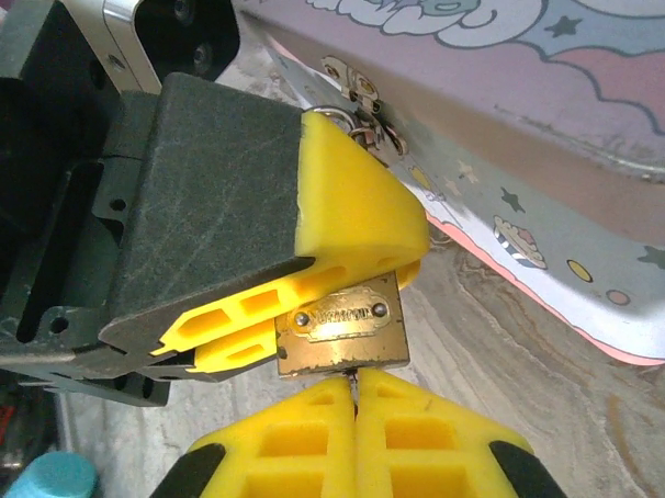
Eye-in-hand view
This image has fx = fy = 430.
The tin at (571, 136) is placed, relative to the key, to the right in this shot.
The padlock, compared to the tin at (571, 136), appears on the left side in the image.
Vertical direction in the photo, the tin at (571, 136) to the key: down.
